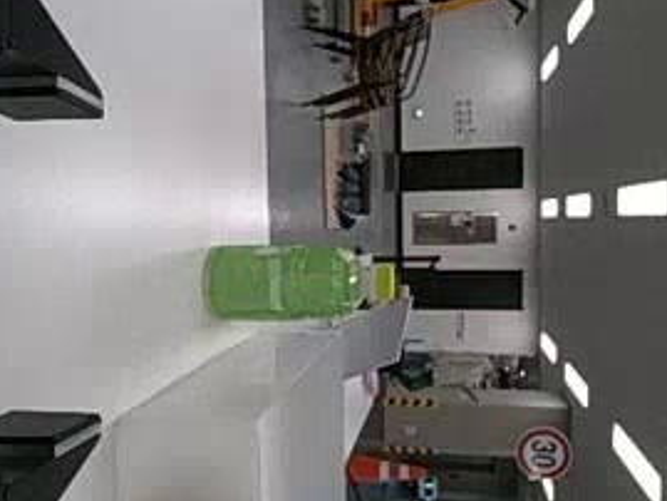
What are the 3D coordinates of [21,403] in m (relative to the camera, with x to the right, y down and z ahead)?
(-0.148, 0.073, 0.253)

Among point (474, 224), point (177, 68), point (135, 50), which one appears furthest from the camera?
point (474, 224)

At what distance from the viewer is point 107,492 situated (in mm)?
313

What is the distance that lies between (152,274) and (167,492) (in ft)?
0.467

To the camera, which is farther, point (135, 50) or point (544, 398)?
point (544, 398)

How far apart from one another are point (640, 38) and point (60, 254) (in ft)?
19.089

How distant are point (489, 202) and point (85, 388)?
30.500ft

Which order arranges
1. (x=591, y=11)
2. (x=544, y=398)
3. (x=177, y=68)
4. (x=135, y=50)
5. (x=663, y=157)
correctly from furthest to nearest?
(x=544, y=398) → (x=591, y=11) → (x=663, y=157) → (x=177, y=68) → (x=135, y=50)

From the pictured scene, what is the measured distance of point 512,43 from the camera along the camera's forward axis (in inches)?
350.32

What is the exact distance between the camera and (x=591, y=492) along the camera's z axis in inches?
256.17

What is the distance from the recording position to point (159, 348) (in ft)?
1.226

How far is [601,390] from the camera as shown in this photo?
20.128 ft

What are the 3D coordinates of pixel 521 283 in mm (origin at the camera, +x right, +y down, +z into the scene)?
(3243, 580, 9165)

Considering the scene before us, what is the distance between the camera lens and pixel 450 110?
9.135 m

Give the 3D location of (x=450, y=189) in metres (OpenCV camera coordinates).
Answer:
(1.999, -1.038, 9.207)

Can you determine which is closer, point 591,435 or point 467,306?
point 591,435

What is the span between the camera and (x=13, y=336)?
25.1 centimetres

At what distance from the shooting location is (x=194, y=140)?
440 mm

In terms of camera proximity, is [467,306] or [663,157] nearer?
[663,157]

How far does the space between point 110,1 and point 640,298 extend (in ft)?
17.925

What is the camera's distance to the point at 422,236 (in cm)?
935.0

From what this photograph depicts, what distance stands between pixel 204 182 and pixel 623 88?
19.680 feet

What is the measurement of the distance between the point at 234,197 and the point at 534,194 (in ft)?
30.211
